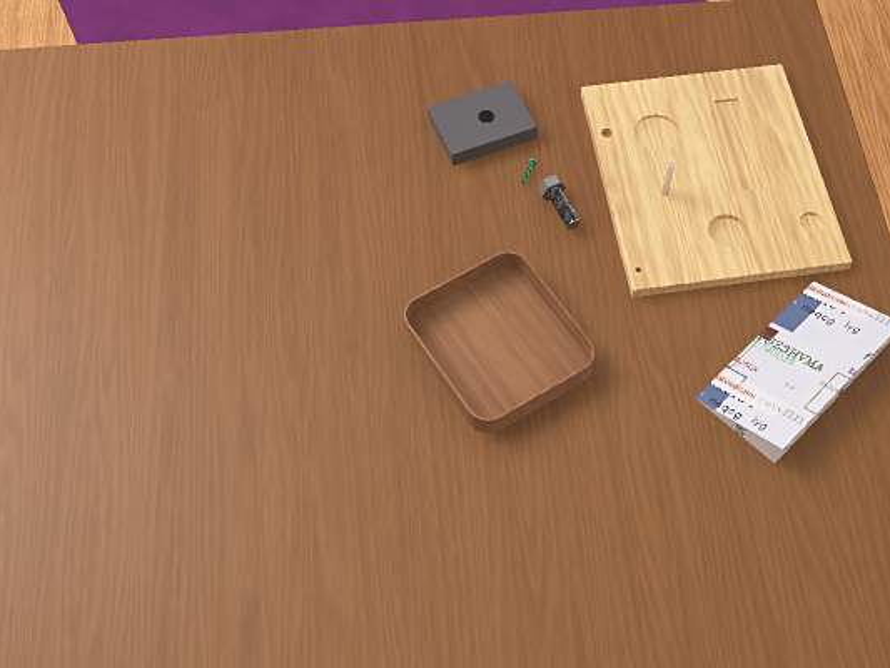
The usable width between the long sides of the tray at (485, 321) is 103 mm.
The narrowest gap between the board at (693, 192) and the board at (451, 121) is 45 mm.
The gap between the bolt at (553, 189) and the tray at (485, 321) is 50 mm.
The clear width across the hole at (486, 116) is 14 mm.
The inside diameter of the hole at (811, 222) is 20 mm.
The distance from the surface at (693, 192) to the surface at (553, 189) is 113 mm.
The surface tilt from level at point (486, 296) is 0 deg.
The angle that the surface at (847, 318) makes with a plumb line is 72 deg.
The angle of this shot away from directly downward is 30 deg.
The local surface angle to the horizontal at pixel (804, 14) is 0 deg.
